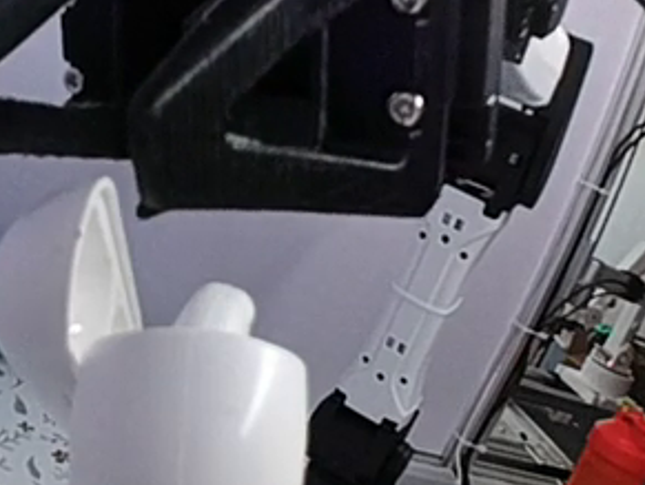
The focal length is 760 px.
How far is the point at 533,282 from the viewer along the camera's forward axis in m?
0.88

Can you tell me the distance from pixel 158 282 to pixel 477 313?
369mm

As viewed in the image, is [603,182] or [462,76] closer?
[462,76]

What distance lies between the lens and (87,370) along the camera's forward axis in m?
0.07

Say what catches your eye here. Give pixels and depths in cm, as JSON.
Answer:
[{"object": "open charging case", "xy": [180, 463], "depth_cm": 6.3}]

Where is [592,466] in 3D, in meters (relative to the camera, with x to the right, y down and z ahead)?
(0.312, 0.256, 0.808)

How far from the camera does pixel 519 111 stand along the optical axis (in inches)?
20.09

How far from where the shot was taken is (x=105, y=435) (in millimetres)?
64

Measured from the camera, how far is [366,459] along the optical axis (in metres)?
0.60

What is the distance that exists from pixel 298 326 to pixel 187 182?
2.457 ft

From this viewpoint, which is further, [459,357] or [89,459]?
[459,357]

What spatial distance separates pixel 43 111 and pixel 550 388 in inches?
54.37

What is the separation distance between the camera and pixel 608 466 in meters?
0.79

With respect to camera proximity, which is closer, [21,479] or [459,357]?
[21,479]

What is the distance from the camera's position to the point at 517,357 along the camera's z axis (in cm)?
88.7

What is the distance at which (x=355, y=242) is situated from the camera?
32.49 inches

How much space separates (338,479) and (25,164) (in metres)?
0.42

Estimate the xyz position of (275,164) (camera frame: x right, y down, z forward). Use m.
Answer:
(-0.007, -0.012, 0.113)
